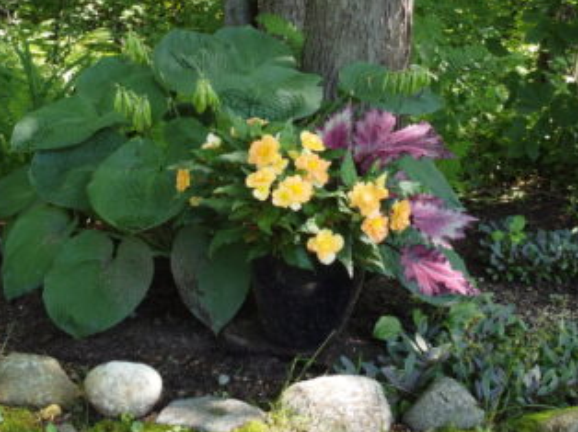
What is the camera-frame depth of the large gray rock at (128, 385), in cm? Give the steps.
Edge pixels: (82, 388), (163, 388)
True span across the view ~ 22.0 cm
Apparent span = 163 - 82 = 81 px
Focal length ~ 890 px
Distance = focal length * true span / apparent span = 890 * 22.0 / 81 = 241.7 cm
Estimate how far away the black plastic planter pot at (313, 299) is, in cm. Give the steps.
Edge pixels: (252, 294), (358, 294)
True span across the view ~ 31.1 cm
Apparent span = 358 - 252 = 106 px
Distance = focal length * true span / apparent span = 890 * 31.1 / 106 = 261.1 cm
